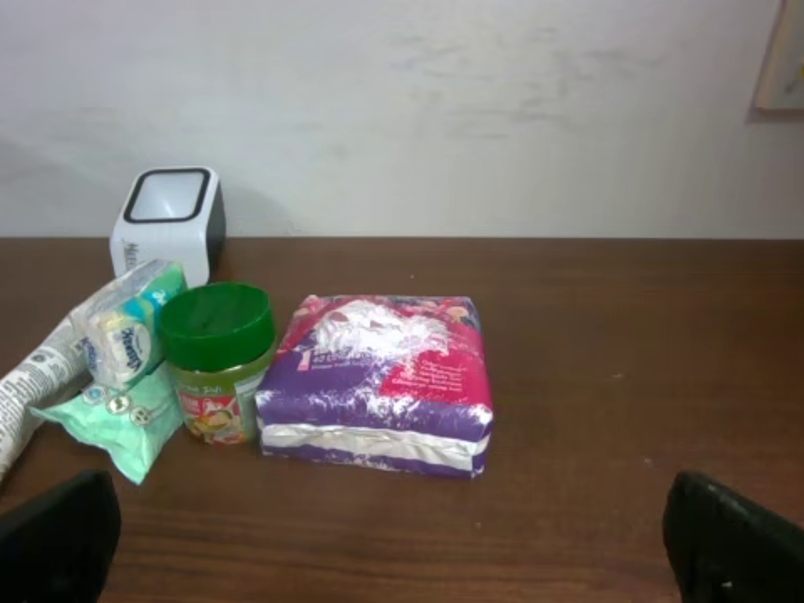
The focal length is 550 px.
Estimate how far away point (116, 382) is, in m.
0.316
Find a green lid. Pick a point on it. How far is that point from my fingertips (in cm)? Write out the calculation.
Where the fingertips would meet: at (384, 499), depth ≈ 9.5 cm
Green lid: at (216, 325), depth ≈ 30.8 cm
Ahead = object depth − fingertip depth = 30.8 − 9.5 = 21.3 cm
Right of the fingertips ≈ -9.5 cm
Down from the fingertips ≈ -2.0 cm
Straight-line distance = √(ahead² + right² + down²) = √(21.3² + (-9.5)² + (-2.0)²) = 23.4 cm
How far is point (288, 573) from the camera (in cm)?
26.6
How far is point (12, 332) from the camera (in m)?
0.466
